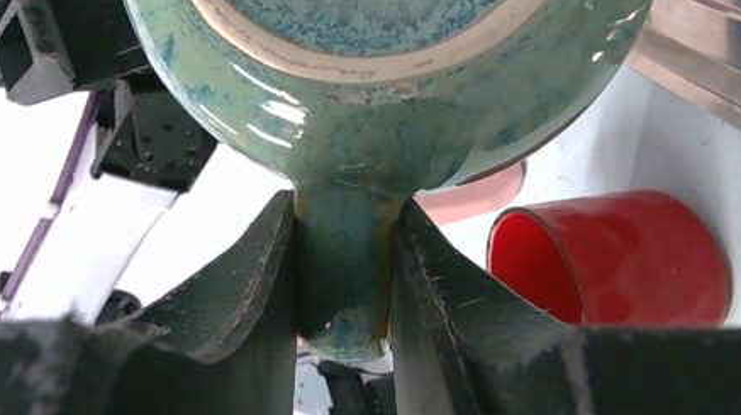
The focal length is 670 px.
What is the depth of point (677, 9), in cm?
32.2
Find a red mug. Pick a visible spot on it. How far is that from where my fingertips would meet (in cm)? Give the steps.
Where the fingertips would meet: pixel (341, 188), depth ≈ 14.9 cm
Red mug: pixel (628, 258), depth ≈ 29.6 cm
Ahead = object depth - fingertip depth = 29.6 - 14.9 = 14.7 cm
Right of the fingertips ≈ 12.7 cm
Down from the fingertips ≈ 4.9 cm
Total distance = √(ahead² + right² + down²) = √(14.7² + 12.7² + 4.9²) = 20.0 cm
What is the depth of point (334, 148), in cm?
10.9
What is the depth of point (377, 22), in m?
0.105
